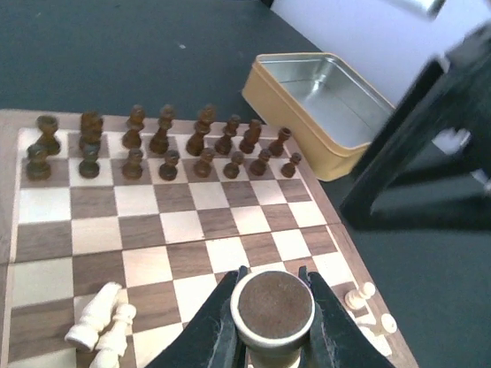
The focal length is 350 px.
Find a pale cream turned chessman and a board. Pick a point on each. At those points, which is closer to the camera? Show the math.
Pale cream turned chessman: pixel (82, 335), depth: about 18.7 cm
Board: pixel (161, 238), depth: about 26.0 cm
Comparison: 18.7 < 26.0
Answer: pale cream turned chessman
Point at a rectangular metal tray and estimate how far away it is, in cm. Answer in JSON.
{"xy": [344, 105], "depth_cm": 57.2}
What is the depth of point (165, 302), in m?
0.23
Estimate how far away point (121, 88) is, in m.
0.39
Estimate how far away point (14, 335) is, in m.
0.19
